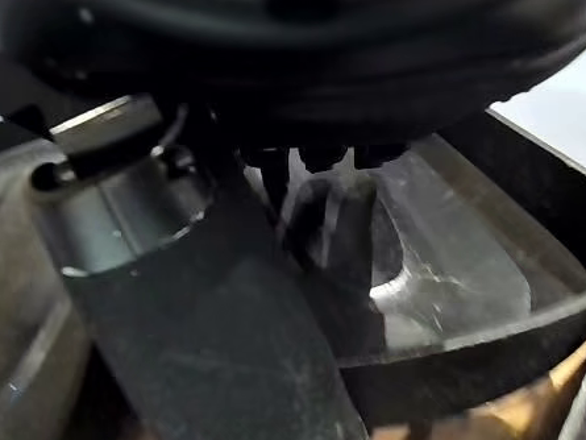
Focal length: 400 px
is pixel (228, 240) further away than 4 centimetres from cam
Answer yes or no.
Yes
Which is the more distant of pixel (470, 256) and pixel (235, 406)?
Pixel (470, 256)
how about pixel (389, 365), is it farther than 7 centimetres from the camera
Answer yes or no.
Yes
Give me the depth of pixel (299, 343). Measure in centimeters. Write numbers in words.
Seven centimetres
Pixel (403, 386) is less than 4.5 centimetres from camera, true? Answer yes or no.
No
